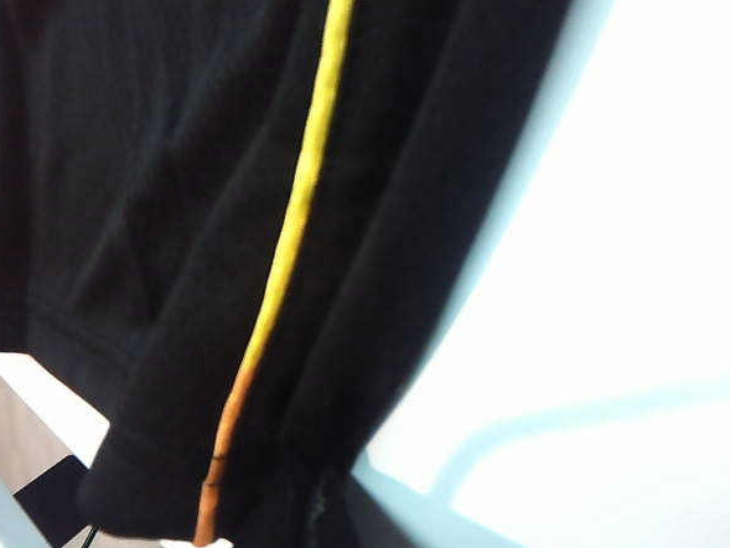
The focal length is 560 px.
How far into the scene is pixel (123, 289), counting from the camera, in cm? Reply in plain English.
15 centimetres from the camera.
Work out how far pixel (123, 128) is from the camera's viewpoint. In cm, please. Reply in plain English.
Pixel (123, 128) sits about 14 centimetres away.
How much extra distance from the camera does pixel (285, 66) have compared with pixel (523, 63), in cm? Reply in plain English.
3 centimetres farther.
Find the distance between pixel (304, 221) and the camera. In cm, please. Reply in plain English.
Roughly 10 centimetres.
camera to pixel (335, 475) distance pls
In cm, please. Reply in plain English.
Approximately 9 centimetres.
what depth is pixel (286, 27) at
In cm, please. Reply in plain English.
It's about 10 centimetres away.
